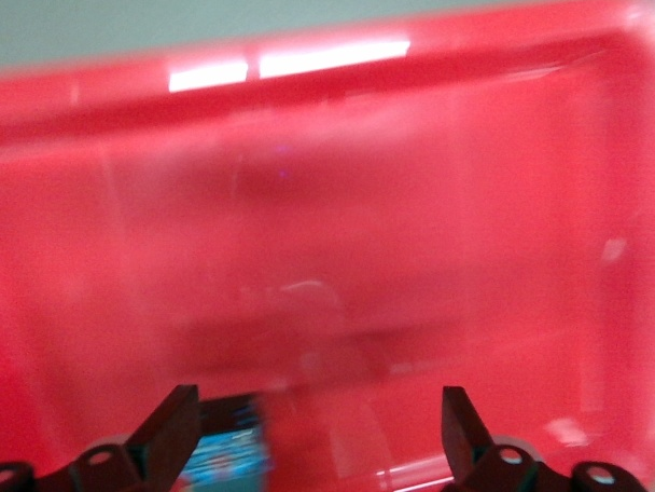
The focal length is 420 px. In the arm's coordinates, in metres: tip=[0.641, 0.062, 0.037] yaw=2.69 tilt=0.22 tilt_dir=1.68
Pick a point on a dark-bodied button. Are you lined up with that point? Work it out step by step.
Dark-bodied button: pixel (230, 459)
Where the gripper would land: (316, 339)
Offset right in the picture ≈ -0.042 m
Offset up in the picture ≈ -0.038 m
Picture right, in the arm's axes = (cos(yaw), sin(yaw)) = (cos(2.69), sin(2.69)) = (-0.900, 0.436)
Picture up, in the arm's axes = (-sin(yaw), cos(yaw)) = (-0.436, -0.900)
Move = offset right · picture right + offset up · picture up = -0.042 · (-0.900, 0.436) + (-0.038) · (-0.436, -0.900) = (0.054, 0.016) m
Target = tip + move = (0.641, 0.062) + (0.054, 0.016) = (0.695, 0.078) m
Distance to move = √(0.054² + 0.016²) = 0.056 m
Lined up (within 0.02 m)? 0.056 ≥ 0.02, so no
